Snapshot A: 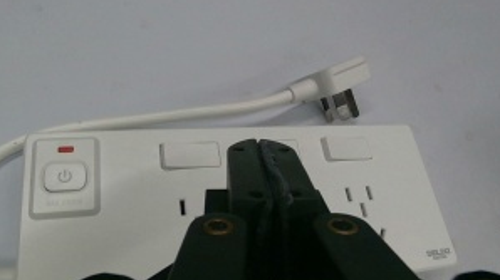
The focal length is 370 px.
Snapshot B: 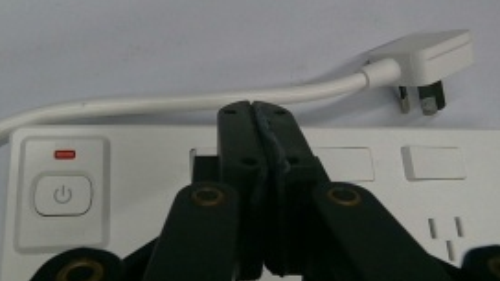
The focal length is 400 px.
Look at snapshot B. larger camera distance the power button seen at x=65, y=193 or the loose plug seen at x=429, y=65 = the loose plug
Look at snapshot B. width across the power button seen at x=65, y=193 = 1.8 cm
